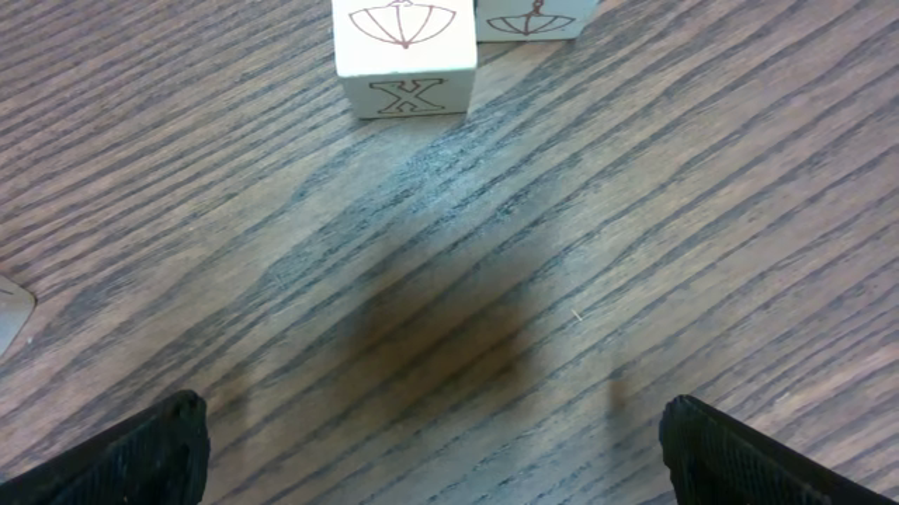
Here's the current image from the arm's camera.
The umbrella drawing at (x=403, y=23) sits 8 centimeters from the gripper's fingertips.
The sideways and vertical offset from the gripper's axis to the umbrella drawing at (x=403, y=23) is 1 centimeter to the left and 7 centimeters up.
